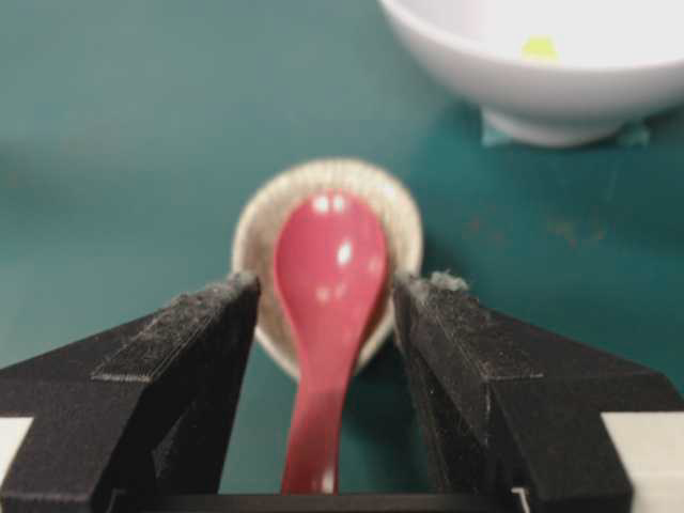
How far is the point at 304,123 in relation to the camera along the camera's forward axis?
31.6 cm

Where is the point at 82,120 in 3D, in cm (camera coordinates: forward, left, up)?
(33.5, 12.3, 7.1)

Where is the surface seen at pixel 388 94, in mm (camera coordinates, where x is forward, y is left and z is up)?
(324, -24, 80)

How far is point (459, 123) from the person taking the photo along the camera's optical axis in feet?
1.001

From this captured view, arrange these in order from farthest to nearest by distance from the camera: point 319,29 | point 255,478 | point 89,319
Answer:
point 319,29 → point 89,319 → point 255,478

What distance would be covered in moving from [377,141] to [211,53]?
0.119 m

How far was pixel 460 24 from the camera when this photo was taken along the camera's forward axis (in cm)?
31.3

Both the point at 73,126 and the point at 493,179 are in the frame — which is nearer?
the point at 493,179

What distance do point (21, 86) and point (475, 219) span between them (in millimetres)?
249

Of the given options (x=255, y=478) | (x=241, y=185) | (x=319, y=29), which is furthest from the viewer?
(x=319, y=29)

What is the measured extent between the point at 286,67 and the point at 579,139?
150mm

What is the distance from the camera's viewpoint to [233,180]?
29.6cm

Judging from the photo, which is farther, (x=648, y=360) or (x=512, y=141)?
(x=512, y=141)

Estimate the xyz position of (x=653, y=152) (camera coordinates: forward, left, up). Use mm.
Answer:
(282, -128, 46)

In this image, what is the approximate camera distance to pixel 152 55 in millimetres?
370

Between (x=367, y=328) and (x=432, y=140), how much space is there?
0.375 feet

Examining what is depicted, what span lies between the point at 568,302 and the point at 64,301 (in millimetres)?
183

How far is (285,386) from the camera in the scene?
9.01 inches

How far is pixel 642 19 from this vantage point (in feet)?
1.000

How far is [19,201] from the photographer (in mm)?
301

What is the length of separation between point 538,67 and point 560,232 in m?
0.070

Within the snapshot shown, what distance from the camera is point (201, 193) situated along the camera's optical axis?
0.959 ft

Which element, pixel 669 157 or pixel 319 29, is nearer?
pixel 669 157
